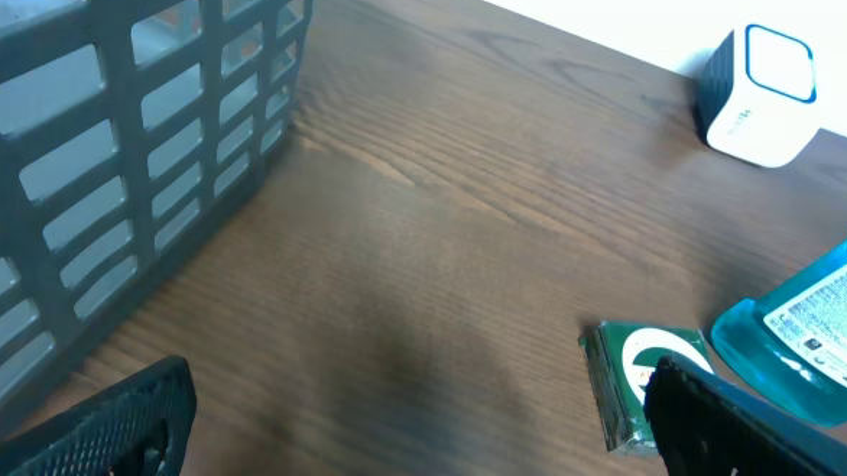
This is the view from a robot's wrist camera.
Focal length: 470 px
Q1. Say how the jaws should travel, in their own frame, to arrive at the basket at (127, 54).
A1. left 7.3 cm, up 5.7 cm and forward 5.4 cm

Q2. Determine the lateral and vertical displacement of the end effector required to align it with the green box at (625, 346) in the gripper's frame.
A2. right 10.9 cm and down 9.8 cm

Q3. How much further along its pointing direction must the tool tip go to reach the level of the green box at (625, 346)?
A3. roughly 12.1 cm

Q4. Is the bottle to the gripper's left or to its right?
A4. right

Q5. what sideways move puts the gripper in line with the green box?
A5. right 10.9 cm

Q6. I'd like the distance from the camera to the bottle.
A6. roughly 25.1 cm

